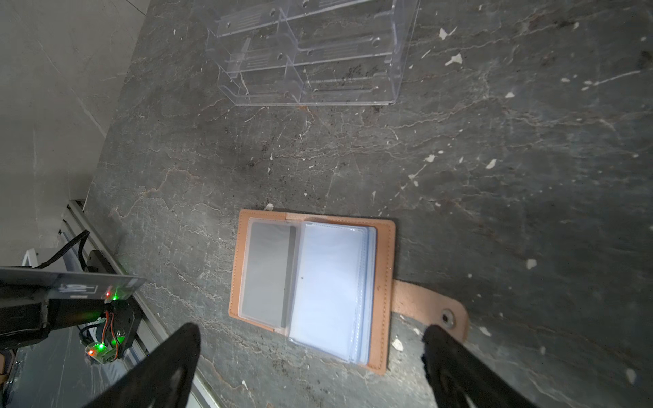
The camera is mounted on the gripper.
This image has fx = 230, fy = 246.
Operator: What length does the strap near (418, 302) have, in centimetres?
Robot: 5.3 centimetres.
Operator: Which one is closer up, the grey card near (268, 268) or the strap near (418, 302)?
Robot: The strap.
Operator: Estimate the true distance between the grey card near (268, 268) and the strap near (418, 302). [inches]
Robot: 5.2 inches.
